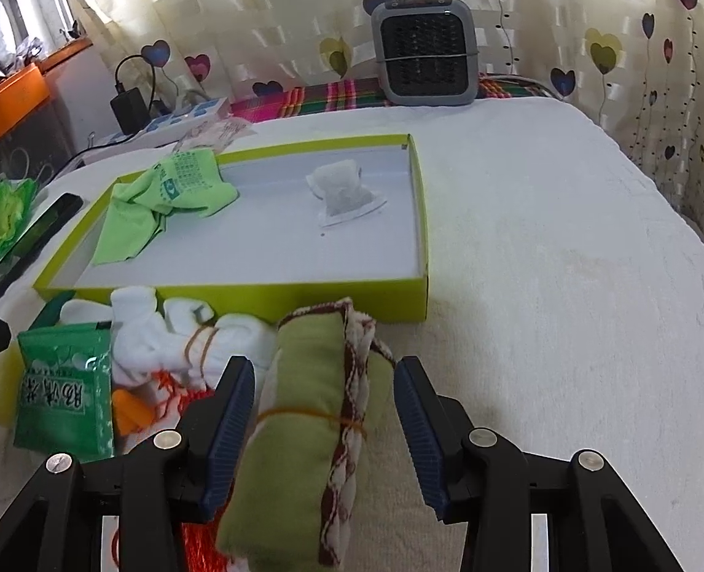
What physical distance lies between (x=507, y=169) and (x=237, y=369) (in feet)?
0.876

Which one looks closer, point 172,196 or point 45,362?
point 45,362

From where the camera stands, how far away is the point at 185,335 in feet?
0.558

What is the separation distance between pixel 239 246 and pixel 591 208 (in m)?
0.259

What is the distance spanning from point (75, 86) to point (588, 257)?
0.793 m

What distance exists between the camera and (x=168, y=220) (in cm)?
28.9

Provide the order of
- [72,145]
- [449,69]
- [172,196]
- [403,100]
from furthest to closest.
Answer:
[72,145], [403,100], [449,69], [172,196]

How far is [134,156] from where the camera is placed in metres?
0.421

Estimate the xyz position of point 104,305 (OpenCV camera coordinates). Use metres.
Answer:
(-0.141, 0.012, 0.183)

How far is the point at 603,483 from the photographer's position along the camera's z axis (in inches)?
2.34

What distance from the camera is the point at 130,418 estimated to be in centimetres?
15.6

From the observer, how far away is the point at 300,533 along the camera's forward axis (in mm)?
88

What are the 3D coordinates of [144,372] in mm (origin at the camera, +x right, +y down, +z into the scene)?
(-101, 44, 162)

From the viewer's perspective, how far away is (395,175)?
0.929 ft

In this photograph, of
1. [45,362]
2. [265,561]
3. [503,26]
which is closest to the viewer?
[265,561]

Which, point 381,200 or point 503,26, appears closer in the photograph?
point 381,200

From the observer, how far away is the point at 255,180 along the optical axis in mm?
300

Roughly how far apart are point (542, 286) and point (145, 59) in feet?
1.927

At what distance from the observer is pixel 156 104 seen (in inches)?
20.02

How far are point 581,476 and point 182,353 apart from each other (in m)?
0.164

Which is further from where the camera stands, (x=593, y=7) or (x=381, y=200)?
(x=593, y=7)

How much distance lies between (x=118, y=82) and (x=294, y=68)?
0.915 ft

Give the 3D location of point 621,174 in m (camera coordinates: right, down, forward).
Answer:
(0.242, -0.094, 0.262)
